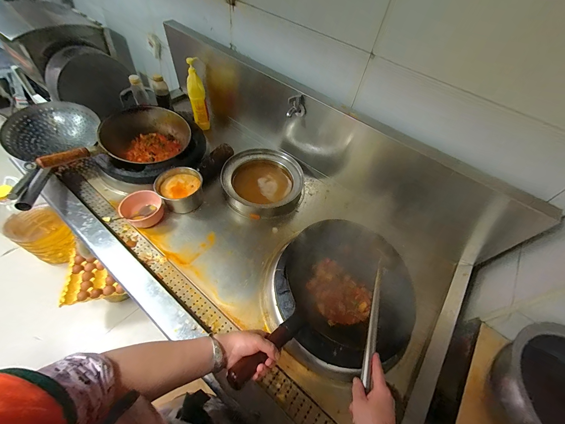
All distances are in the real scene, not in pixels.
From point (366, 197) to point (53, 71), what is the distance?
1911mm

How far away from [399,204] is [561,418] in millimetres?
624

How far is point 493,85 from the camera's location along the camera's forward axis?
703 millimetres

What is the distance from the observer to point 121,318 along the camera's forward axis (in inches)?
51.66

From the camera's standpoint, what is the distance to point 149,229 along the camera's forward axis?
2.713 ft

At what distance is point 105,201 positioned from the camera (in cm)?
88.0

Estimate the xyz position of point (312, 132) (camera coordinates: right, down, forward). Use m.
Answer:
(0.130, -0.346, 1.064)

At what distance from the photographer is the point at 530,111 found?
0.654 metres

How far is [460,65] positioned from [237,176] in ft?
2.683

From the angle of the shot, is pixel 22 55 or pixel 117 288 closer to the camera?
pixel 117 288

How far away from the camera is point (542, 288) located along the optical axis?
55.7 cm

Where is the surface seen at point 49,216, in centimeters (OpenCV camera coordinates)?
(-127.6, 2.7, 132.8)

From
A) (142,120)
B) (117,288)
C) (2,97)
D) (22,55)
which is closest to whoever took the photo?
(142,120)

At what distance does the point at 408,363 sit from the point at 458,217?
1.591 feet

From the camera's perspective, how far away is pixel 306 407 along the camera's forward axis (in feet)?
1.873

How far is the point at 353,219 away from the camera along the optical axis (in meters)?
0.928

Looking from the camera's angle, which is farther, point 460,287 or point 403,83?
point 403,83

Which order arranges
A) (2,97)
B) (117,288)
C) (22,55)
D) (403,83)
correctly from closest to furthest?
(403,83), (117,288), (22,55), (2,97)

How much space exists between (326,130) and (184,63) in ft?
2.383

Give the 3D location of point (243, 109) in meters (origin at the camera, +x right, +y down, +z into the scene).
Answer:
(-0.198, -0.516, 1.227)

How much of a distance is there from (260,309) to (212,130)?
36.67 inches

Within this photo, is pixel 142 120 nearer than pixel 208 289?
No

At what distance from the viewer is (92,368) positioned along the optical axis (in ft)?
0.982
